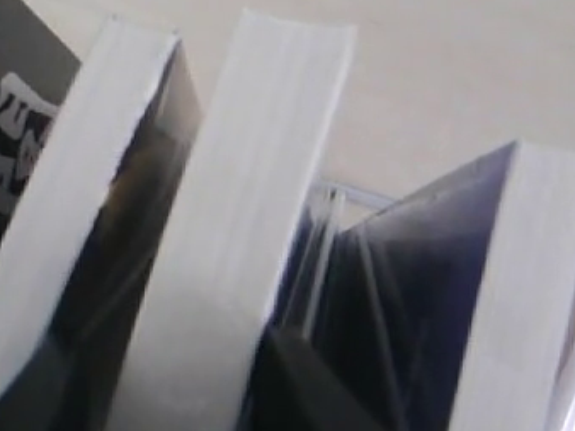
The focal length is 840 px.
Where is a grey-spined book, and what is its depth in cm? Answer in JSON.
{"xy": [267, 152], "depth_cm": 11.5}
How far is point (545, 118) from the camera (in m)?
0.315
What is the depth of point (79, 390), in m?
0.103
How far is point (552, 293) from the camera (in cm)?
11.4
